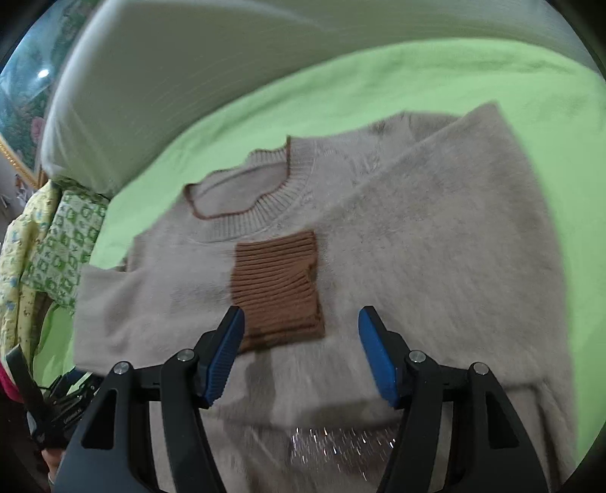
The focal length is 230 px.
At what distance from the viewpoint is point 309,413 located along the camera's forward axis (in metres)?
0.101

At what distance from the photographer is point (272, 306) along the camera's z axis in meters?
0.138

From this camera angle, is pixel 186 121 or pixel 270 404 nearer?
pixel 270 404

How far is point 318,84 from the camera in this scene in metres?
0.227

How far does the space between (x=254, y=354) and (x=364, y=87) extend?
269 mm

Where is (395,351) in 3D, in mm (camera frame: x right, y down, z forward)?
(37, 39, 78)

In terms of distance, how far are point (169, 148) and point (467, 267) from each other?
43.3cm

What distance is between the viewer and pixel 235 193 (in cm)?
21.3

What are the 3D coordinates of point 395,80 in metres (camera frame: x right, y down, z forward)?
(0.104, -0.186, 0.186)

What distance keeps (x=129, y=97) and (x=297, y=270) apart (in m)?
0.371

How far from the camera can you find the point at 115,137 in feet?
0.924

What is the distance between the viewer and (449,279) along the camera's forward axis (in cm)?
9.8

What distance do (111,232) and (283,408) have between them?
0.480 metres

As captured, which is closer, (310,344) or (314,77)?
(310,344)

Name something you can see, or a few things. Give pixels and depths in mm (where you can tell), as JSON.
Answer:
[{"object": "brown ribbed cuff", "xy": [280, 288], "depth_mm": 142}, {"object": "small beige knit sweater", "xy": [417, 235]}, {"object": "green sheet", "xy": [455, 72]}]

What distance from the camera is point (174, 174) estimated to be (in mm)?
309

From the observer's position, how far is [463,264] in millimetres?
96

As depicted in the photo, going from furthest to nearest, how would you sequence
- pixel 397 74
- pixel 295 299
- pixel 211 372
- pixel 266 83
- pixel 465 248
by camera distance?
1. pixel 266 83
2. pixel 397 74
3. pixel 295 299
4. pixel 465 248
5. pixel 211 372
